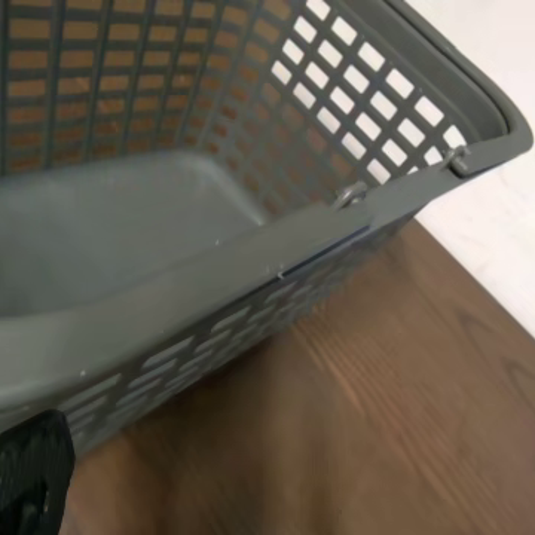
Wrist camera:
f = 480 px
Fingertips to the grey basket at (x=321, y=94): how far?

39.1cm

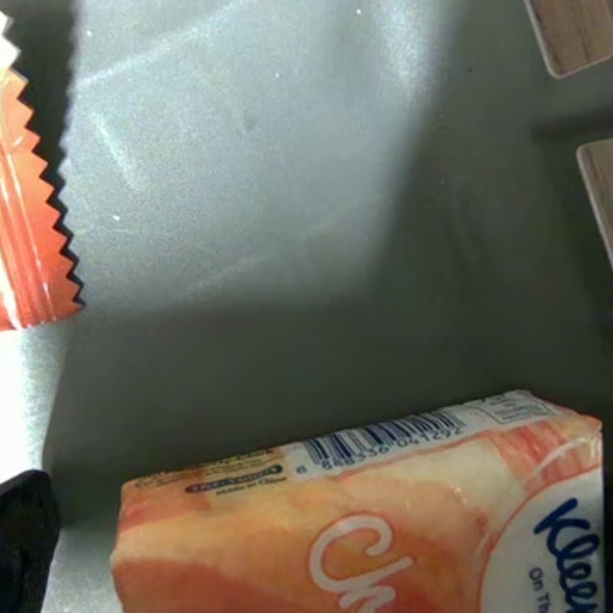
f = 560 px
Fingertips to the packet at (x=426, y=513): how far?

2.5cm

